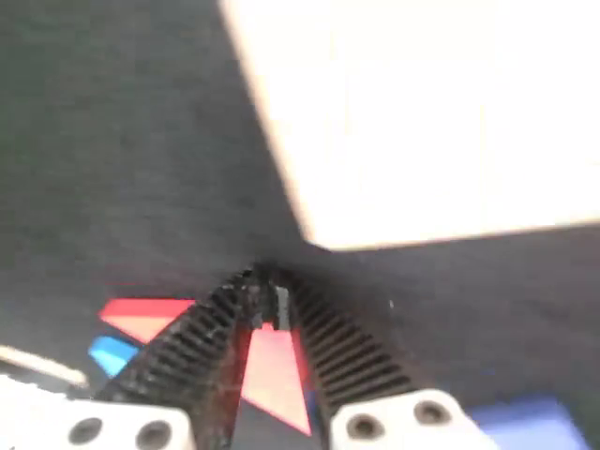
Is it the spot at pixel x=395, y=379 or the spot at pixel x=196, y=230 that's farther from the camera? spot at pixel x=196, y=230
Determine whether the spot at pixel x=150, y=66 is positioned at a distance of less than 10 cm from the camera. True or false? true
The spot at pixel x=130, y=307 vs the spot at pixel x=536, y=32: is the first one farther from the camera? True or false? true
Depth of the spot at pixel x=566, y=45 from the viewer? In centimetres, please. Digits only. 6.4
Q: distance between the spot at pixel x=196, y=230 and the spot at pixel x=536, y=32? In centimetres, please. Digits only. 8.7
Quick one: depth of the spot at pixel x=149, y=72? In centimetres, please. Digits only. 8.6
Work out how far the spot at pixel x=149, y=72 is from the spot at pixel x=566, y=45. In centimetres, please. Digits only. 7.5
